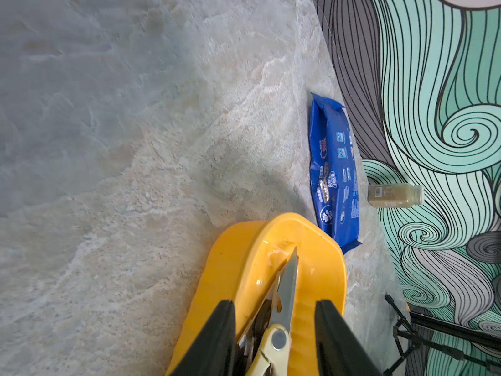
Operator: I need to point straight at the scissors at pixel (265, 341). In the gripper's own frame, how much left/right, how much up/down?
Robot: Move the gripper 0.9 cm to the left and 11.4 cm down.
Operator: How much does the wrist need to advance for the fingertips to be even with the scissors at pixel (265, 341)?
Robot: Roughly 5.3 cm ahead of the tips.
